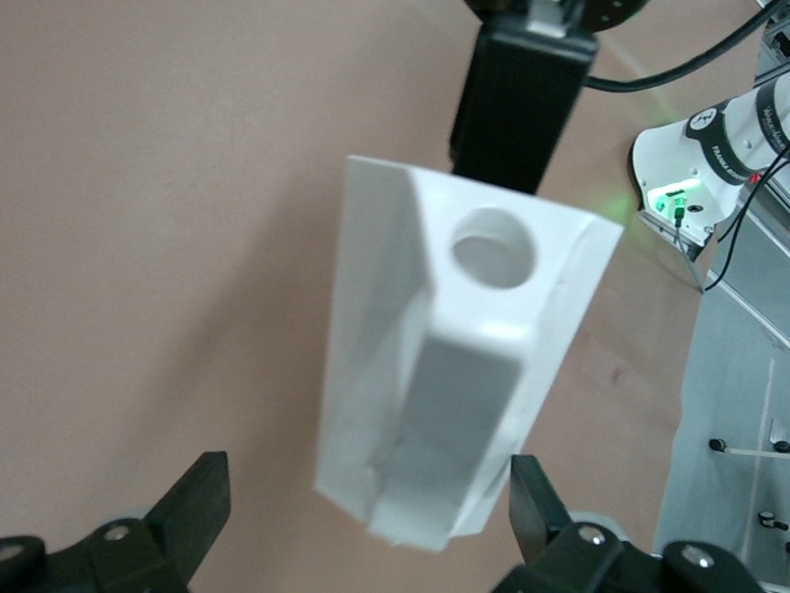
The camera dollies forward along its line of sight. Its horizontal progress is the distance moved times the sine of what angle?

28 degrees

